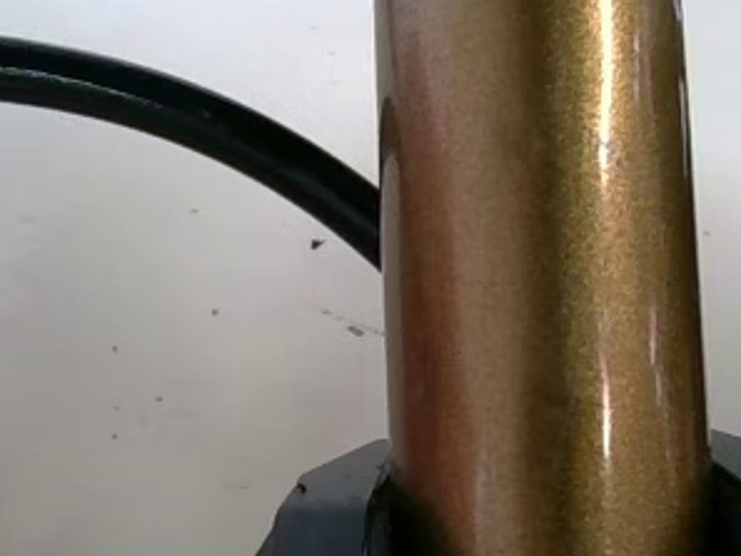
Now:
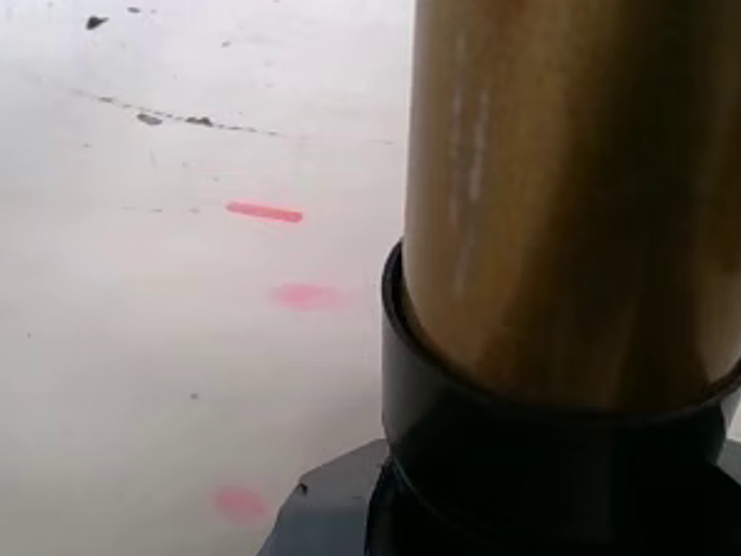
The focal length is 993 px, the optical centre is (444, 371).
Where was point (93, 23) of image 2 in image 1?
[315, 245]
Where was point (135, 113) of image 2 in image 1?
[347, 325]
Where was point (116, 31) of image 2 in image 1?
[330, 252]
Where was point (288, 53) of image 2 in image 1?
hidden
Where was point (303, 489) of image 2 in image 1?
on the gripper
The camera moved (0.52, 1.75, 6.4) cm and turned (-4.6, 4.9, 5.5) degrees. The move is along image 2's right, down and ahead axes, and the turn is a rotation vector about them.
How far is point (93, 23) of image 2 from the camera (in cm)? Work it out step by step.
In image 1: (315, 245)
Lens distortion: small
Corrected for the turn = (315, 245) rotated by (4.6, -4.9, -5.5) degrees = (209, 178)
Shift in y = 178 - 23 = 155 px
Pixels from centre = 178 - 371 = -193 px
Depth = (focal length * move down - pixels from centre * move ahead) / shift = (993 * 1.75 - (-193) * 6.4) / 155 = (1737.75 - (-1235.2)) / 155 = 2972.95 / 155 = 19.2 cm
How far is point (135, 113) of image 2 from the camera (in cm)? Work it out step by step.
In image 1: (347, 325)
Lens distortion: small
Corrected for the turn = (347, 325) rotated by (4.6, -4.9, -5.5) degrees = (252, 257)
Shift in y = 257 - 113 = 144 px
Pixels from centre = 257 - 371 = -114 px
Depth = (focal length * move down - pixels from centre * move ahead) / shift = (993 * 1.75 - (-114) * 6.4) / 144 = (1737.75 - (-729.6)) / 144 = 2467.35 / 144 = 17.1 cm
